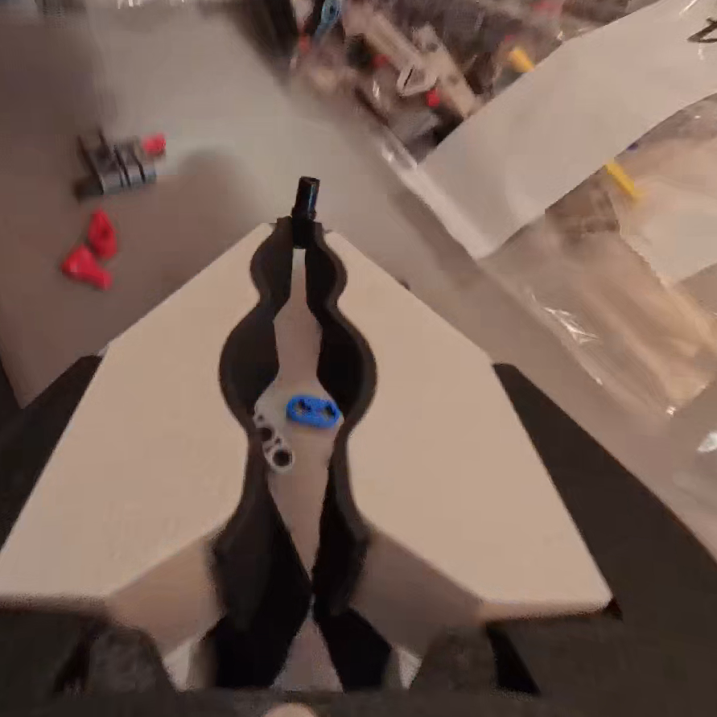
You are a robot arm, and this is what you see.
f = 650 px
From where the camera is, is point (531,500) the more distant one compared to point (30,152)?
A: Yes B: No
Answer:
B: No
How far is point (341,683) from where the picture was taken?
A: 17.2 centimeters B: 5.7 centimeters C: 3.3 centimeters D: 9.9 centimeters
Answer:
A: 17.2 centimeters
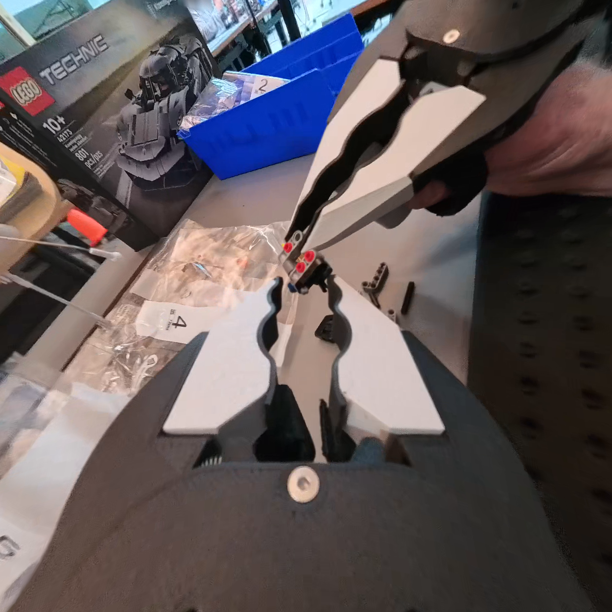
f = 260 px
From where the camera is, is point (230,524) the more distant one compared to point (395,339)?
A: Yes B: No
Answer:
B: No
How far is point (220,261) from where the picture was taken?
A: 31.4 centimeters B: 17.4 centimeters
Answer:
A: 31.4 centimeters
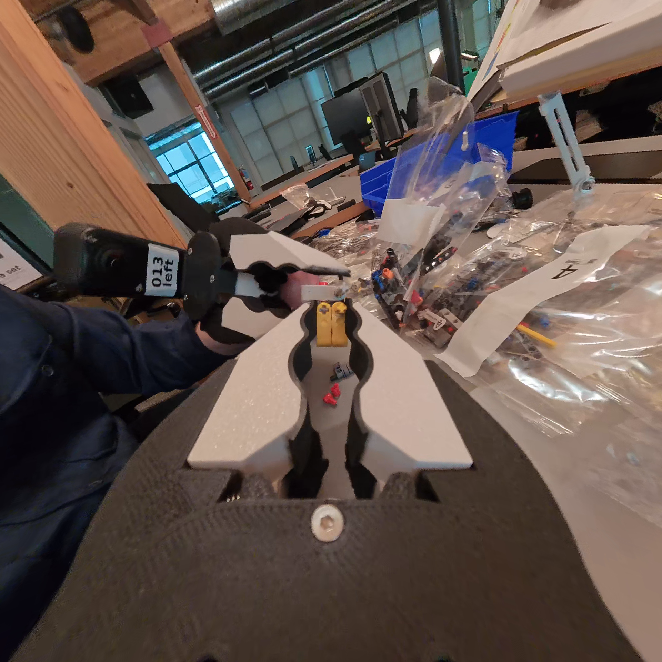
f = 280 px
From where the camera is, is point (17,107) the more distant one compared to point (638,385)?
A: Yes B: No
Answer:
A: Yes
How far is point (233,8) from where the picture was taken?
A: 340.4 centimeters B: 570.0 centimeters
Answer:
A: 340.4 centimeters
